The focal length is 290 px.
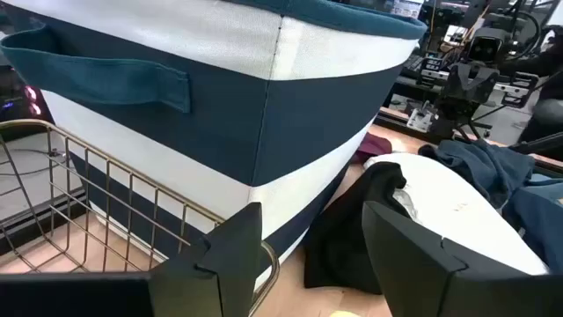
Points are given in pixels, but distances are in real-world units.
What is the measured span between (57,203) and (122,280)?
0.373m

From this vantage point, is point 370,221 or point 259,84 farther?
point 259,84

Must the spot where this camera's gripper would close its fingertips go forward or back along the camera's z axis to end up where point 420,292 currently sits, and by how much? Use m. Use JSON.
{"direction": "back", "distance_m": 0.041}

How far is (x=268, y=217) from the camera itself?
206 millimetres

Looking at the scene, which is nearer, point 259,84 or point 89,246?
point 259,84

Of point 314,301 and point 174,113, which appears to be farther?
point 314,301

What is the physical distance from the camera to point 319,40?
134 mm

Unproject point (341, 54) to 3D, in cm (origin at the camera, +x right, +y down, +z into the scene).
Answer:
(3.1, -5.7, 15.2)

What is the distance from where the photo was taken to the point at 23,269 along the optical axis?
27.6 centimetres

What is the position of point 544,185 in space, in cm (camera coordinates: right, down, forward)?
(47.1, 4.3, 51.0)

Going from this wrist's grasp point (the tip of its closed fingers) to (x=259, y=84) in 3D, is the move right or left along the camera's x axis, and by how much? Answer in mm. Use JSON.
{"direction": "left", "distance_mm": 22}

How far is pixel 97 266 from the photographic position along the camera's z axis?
291mm

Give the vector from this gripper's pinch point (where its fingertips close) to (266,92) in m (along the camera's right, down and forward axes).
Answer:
(-0.018, -0.052, 0.029)

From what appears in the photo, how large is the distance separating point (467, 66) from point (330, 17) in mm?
506

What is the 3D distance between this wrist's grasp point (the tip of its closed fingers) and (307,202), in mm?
157

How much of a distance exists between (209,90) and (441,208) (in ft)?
1.160

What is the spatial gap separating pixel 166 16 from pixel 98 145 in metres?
0.151

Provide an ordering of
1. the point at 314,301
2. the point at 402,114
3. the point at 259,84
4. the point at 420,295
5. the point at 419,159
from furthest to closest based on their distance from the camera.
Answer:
1. the point at 402,114
2. the point at 419,159
3. the point at 314,301
4. the point at 259,84
5. the point at 420,295

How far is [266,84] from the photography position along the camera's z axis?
0.136 m

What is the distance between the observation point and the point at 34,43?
0.179 metres

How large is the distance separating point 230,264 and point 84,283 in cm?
3.4

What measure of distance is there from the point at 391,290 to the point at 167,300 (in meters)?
0.068

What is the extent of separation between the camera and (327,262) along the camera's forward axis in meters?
0.314

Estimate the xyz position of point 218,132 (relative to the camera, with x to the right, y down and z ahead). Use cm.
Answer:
(-3.7, -1.7, 16.4)

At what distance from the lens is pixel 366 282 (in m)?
0.304

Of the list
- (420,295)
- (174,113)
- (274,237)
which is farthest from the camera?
(274,237)

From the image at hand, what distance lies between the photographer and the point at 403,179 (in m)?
0.383
